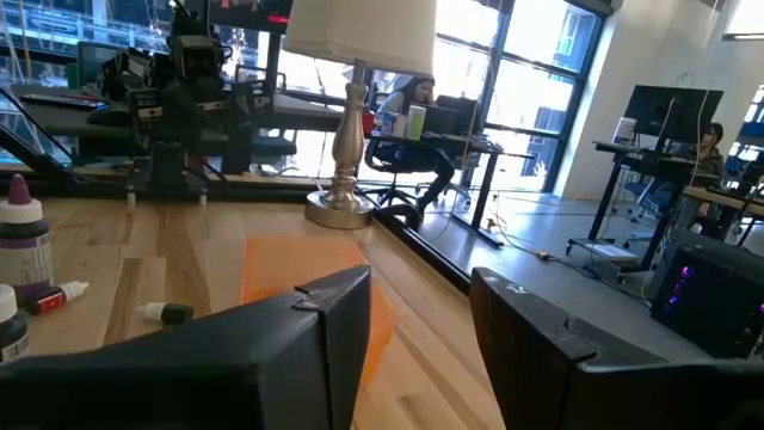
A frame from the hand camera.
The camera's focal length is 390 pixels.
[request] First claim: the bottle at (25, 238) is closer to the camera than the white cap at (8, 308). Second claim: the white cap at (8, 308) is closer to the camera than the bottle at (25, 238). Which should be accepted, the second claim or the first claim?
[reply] the second claim
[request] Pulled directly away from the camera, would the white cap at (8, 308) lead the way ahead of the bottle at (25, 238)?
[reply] no
